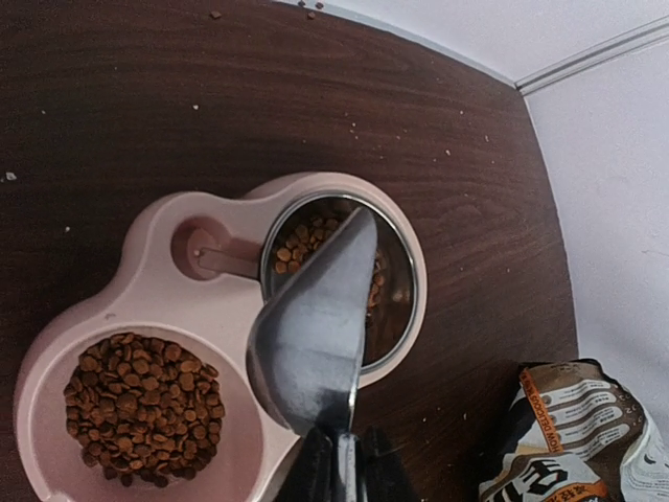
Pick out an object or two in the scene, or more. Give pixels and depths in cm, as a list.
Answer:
- pink double bowl (199, 298): 16.3 cm
- steel bowl (389, 314): 24.9 cm
- metal scoop (314, 335): 9.1 cm

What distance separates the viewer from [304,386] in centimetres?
8.8

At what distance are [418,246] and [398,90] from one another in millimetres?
203

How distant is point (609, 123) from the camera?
1.639 ft

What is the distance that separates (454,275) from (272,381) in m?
0.300

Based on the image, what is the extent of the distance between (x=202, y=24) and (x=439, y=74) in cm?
30.8

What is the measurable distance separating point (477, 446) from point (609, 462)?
16.7 cm

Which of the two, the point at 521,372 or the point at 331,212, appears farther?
the point at 521,372

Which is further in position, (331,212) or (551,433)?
(551,433)

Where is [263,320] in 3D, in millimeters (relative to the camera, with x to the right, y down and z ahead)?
(-22, 17, 96)

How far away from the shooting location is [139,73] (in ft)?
0.658

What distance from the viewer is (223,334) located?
0.167 metres

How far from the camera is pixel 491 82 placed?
506 millimetres

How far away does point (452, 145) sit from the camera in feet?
1.290

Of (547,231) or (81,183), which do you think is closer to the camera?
(81,183)

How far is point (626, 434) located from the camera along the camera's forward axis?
0.714ft

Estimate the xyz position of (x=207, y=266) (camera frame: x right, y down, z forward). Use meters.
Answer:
(-0.070, 0.002, 0.172)

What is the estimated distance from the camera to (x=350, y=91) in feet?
1.027
